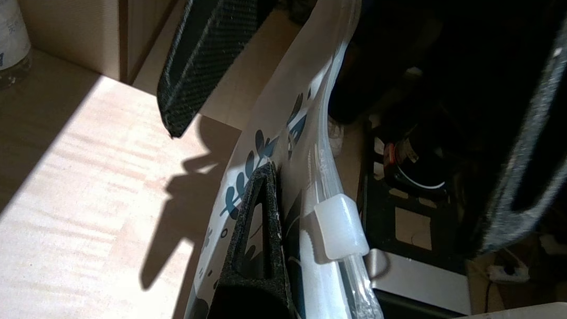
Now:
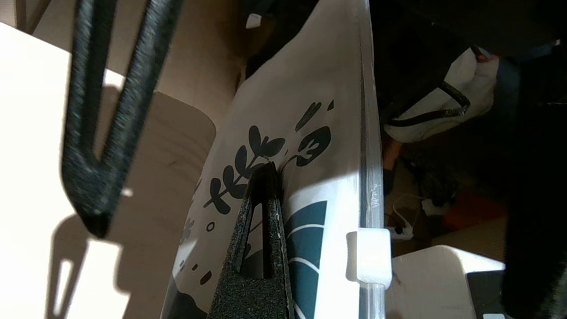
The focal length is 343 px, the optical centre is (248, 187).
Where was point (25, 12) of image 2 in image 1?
[127, 65]
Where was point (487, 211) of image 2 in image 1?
out of view
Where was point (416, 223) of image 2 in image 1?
[532, 263]
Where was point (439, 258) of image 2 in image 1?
[559, 318]
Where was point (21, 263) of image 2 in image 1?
[112, 290]
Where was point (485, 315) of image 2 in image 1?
out of view
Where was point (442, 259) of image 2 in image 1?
out of view
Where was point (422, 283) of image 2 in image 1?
out of view
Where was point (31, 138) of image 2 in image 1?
[126, 176]
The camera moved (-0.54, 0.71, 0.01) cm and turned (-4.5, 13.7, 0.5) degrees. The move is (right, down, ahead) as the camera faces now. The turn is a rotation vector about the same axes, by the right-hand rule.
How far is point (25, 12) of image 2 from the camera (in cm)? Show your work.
Same point in image 1: (127, 65)
Lens distortion: small
With the camera's turn undone = (127, 65) rotated by (4.5, -13.7, -0.5) degrees = (16, 17)
Shift in x = 16 - 25 = -9 px, too small to triangulate
Estimated depth ~ 27.2 cm
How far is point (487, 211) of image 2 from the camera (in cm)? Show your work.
Same point in image 1: out of view, so can't triangulate
Estimated depth ~ 145.8 cm
